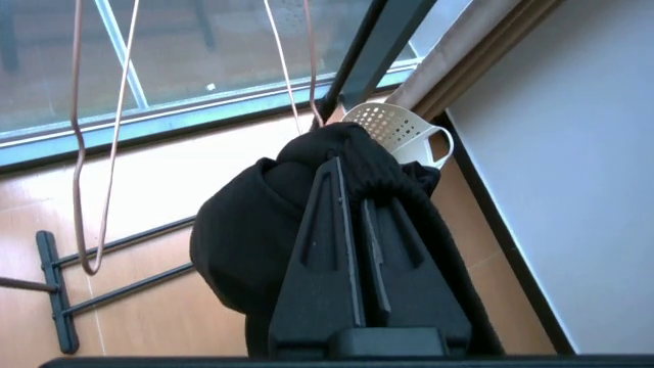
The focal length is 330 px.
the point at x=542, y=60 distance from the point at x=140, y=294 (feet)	5.5
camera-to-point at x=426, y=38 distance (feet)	5.3
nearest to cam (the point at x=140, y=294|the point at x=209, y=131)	point at x=140, y=294
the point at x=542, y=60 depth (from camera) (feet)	4.1
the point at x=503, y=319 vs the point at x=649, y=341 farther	point at x=503, y=319
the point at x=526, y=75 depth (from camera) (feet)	4.3
